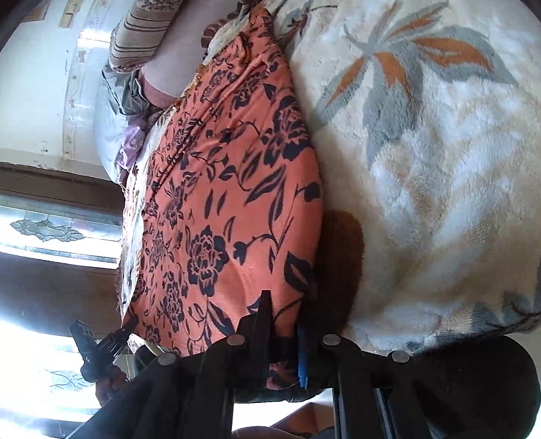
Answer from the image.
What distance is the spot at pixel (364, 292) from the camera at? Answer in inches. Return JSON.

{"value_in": 4.0}

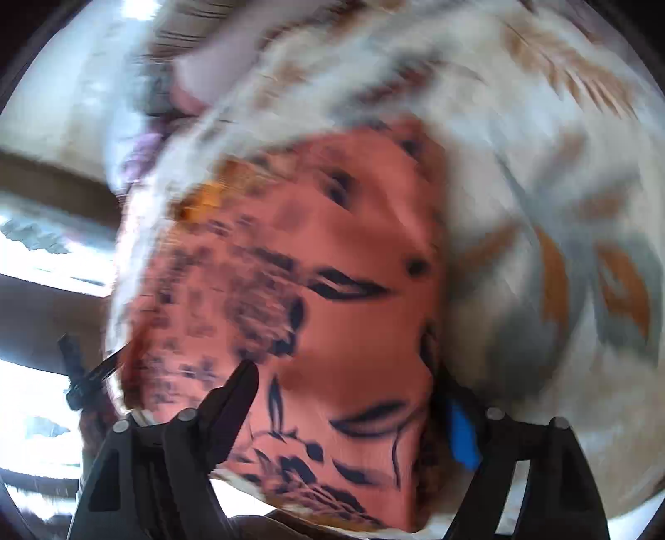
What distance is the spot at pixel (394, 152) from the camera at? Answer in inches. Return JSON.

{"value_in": 4.9}

